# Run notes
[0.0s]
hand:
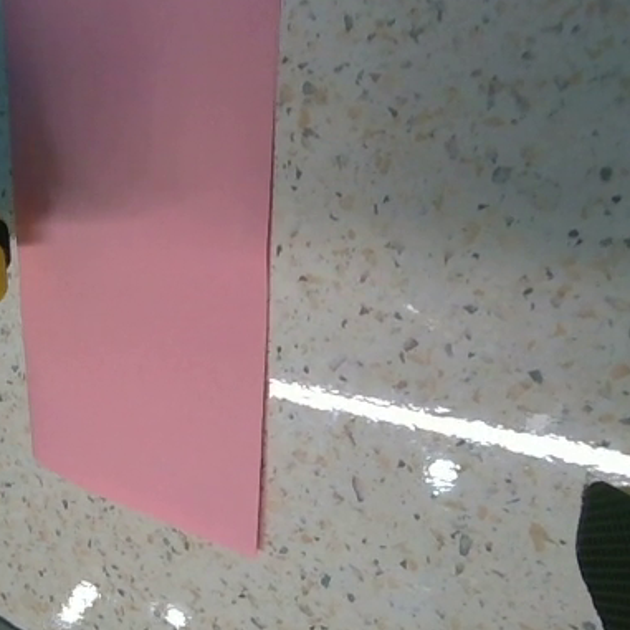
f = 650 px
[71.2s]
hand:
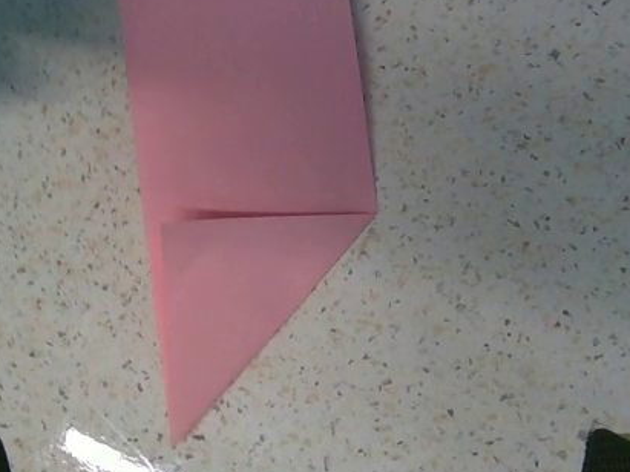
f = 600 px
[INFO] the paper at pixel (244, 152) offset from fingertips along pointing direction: 18.2 cm
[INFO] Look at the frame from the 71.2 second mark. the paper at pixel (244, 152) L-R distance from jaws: 2.1 cm left
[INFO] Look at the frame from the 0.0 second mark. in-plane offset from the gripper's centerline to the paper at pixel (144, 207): 3.4 cm left, 1.2 cm up
